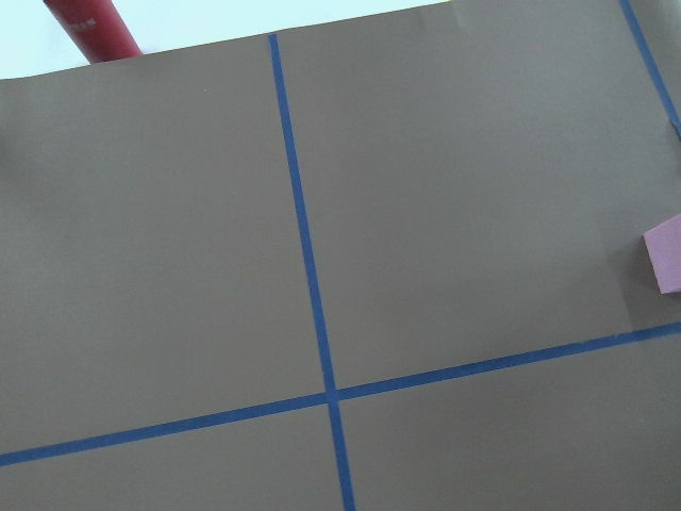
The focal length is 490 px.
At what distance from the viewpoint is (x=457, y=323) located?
38.7cm

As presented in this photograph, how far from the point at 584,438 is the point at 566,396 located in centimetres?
3.1

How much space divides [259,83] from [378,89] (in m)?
0.103

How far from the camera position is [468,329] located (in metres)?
0.386

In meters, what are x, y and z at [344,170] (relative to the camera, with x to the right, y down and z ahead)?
(0.003, -0.071, 0.407)

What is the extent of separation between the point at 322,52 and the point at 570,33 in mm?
229

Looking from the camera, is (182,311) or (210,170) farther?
(210,170)

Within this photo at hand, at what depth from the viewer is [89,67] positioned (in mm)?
435

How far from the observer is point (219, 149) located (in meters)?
0.411

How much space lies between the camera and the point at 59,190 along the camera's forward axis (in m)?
0.407

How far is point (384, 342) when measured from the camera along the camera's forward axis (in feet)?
1.247

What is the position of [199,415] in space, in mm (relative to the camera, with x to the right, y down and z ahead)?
(-105, 118, 367)

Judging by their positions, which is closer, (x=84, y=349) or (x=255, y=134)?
(x=84, y=349)

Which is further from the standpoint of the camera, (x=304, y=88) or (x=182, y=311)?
(x=304, y=88)

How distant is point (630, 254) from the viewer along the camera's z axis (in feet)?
1.309

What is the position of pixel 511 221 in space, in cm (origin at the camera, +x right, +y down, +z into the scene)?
(14.0, -2.9, 40.6)

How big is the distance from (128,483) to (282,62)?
0.358 m

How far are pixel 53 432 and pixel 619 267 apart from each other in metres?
0.455

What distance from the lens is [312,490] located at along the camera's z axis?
1.159ft

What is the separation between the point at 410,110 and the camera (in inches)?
16.70
